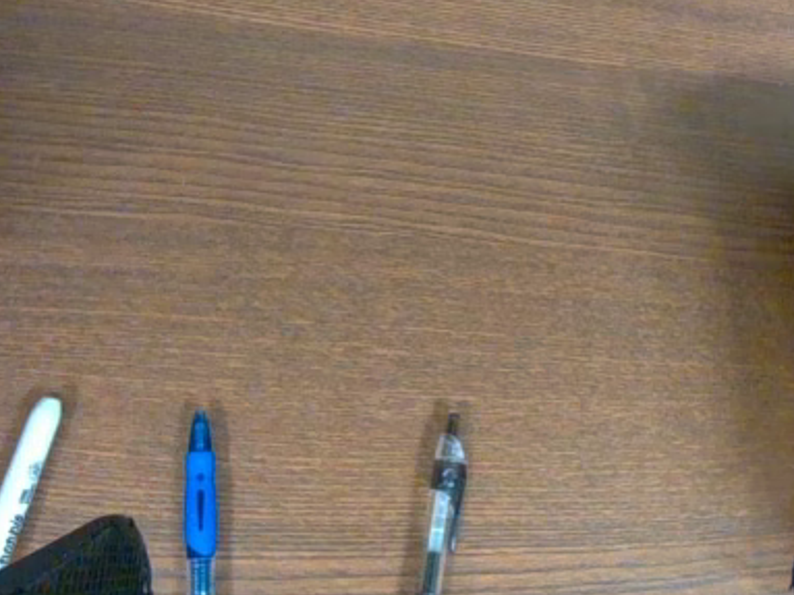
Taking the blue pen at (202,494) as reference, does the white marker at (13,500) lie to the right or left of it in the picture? left
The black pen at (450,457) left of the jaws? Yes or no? yes
